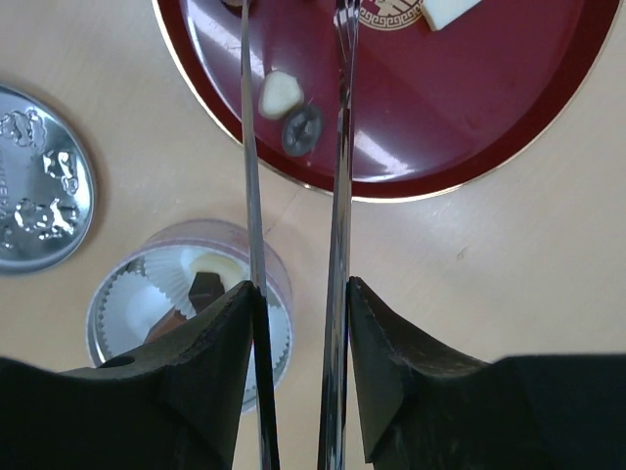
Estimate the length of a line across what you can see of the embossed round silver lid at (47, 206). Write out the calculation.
True size ≈ 11.7 cm
Opposite edges: (47, 108), (47, 266)
Size in the image = 266 − 108 = 158 px
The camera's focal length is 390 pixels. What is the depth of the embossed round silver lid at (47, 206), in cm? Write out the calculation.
Distance from the camera = focal length × true size ÷ size in the image = 390 × 11.7 ÷ 158 = 28.9 cm
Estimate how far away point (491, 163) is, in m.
0.278
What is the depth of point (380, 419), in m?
0.069
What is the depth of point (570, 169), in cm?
30.5
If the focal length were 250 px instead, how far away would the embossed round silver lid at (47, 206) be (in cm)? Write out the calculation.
Distance from the camera = focal length × true size ÷ size in the image = 250 × 11.7 ÷ 158 = 18.5 cm
